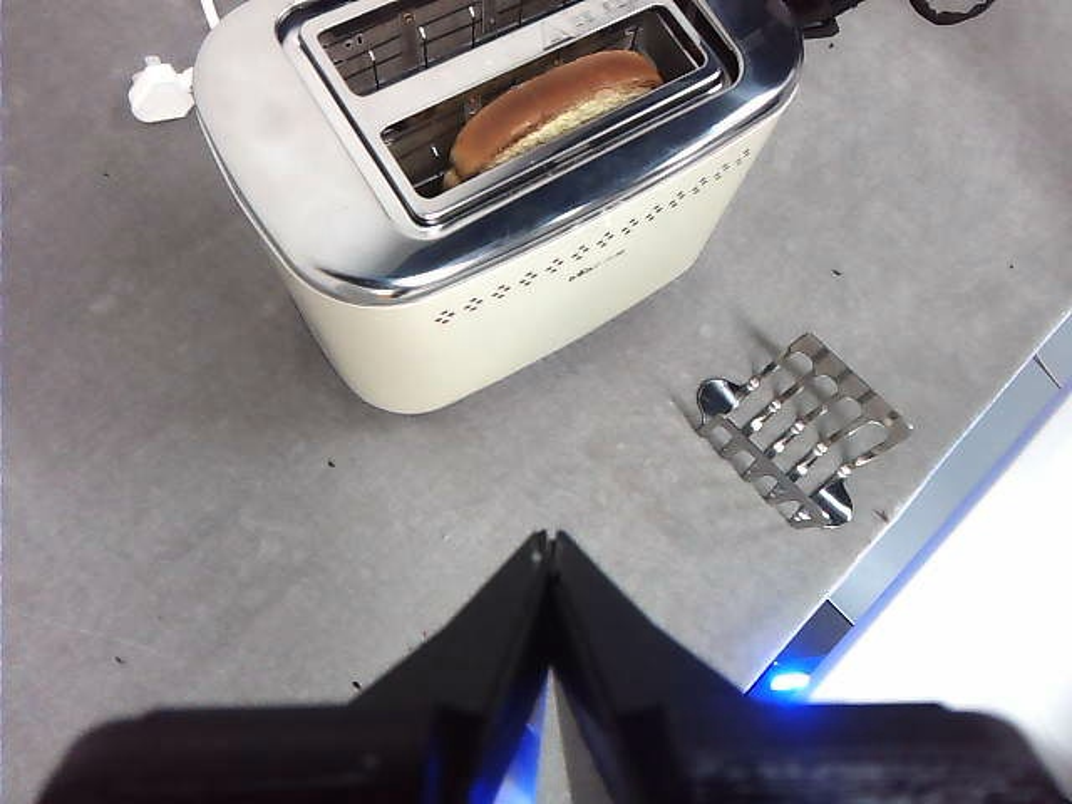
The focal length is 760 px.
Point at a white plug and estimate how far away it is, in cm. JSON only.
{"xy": [161, 92], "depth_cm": 48.2}
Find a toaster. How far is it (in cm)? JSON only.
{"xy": [429, 288], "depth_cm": 28.8}
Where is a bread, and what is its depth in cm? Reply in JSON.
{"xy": [556, 101], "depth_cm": 30.6}
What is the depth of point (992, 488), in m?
0.48
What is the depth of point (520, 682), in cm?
9.6
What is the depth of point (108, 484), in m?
0.42
